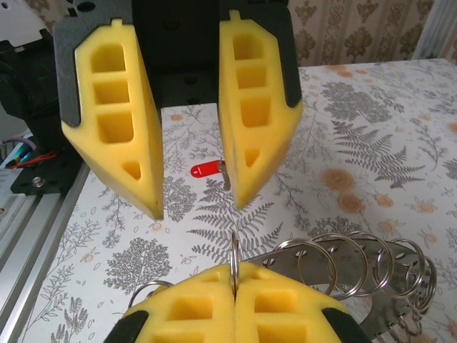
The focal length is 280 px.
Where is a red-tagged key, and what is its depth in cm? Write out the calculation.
Position in the image: (205, 169)
Opposite edges: (190, 172), (217, 167)
Size in the image = sqrt((217 - 190)^2 + (172 - 167)^2) = 27 px
Physical size ≈ 3.5 cm
Distance from the camera = focal length * physical size / size in the image = 280 * 3.5 / 27 = 36.3 cm
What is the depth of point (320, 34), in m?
0.654
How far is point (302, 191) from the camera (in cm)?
33.3
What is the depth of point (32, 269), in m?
0.270
